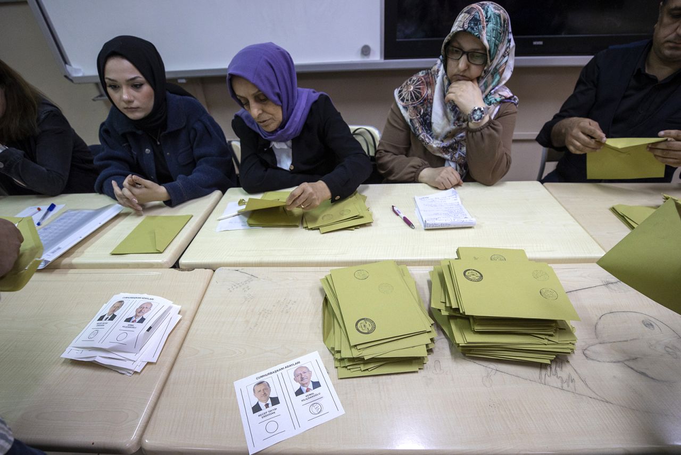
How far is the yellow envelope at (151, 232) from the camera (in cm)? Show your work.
Opposite edges: (110, 253), (192, 215)
Real size across the view ~ 32.5 cm
Size in the image = sqrt((192 - 110)**2 + (253 - 215)**2) = 90 px
Focal length ~ 320 px
Depth = focal length * real size / size in the image = 320 * 32.5 / 90 = 115.6 cm
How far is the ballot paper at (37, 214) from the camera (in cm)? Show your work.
Opposite edges: (16, 216), (61, 209)
Real size across the view ~ 19.7 cm
Size in the image = sqrt((61 - 16)**2 + (216 - 209)**2) = 46 px
Depth = focal length * real size / size in the image = 320 * 19.7 / 46 = 137.0 cm
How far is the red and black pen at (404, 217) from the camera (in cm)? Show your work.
Opposite edges: (391, 206), (414, 229)
Real size across the view ~ 11.9 cm
Size in the image = sqrt((414 - 391)**2 + (229 - 206)**2) = 33 px
Depth = focal length * real size / size in the image = 320 * 11.9 / 33 = 115.4 cm
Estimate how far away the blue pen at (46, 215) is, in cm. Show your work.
Opposite edges: (54, 203), (36, 225)
Real size across the view ~ 12.2 cm
Size in the image = sqrt((54 - 36)**2 + (225 - 203)**2) = 28 px
Depth = focal length * real size / size in the image = 320 * 12.2 / 28 = 139.4 cm
